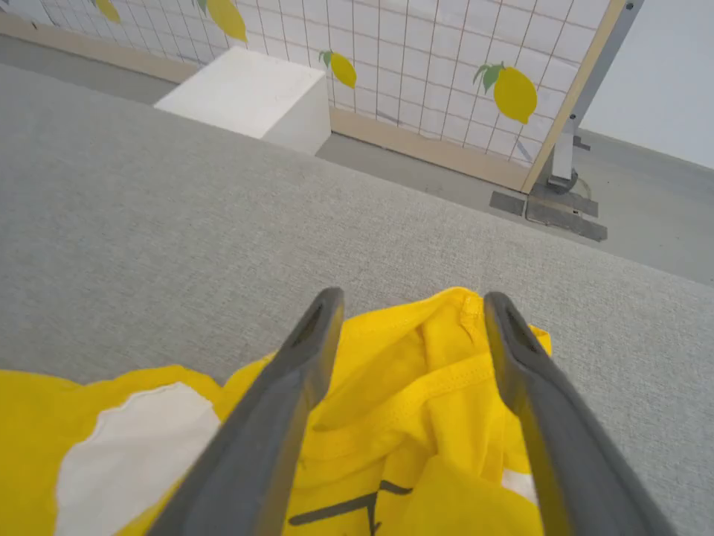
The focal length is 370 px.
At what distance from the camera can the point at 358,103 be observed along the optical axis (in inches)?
30.87

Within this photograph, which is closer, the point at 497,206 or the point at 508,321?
the point at 508,321

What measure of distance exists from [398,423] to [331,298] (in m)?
0.081

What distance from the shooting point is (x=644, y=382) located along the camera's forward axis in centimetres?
18.7

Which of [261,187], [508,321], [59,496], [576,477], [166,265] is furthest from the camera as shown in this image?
[261,187]

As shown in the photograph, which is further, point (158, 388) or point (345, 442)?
point (158, 388)

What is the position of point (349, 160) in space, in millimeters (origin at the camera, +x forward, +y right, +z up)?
(841, -15, 245)

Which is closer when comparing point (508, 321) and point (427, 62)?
point (508, 321)

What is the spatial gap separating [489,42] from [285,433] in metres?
0.687

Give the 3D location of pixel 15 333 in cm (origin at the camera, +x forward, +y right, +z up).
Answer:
(20.1, -17.3, -3.4)

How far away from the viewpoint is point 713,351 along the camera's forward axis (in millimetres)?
201

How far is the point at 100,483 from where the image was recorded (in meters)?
0.162

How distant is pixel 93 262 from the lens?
227mm

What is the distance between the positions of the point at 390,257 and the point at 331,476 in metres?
0.127

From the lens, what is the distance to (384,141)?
2.724 feet

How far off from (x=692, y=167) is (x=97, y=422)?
1084 millimetres

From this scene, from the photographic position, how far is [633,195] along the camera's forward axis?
2.571ft

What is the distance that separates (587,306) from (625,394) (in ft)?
0.187

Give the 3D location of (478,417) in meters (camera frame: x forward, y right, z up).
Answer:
(0.154, 0.053, -0.065)

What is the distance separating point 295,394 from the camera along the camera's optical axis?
79 mm

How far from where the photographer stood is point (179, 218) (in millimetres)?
249

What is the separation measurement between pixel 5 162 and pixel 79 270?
13.5cm

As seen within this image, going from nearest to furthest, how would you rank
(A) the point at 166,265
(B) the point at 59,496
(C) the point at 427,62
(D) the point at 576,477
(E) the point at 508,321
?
(D) the point at 576,477, (E) the point at 508,321, (B) the point at 59,496, (A) the point at 166,265, (C) the point at 427,62
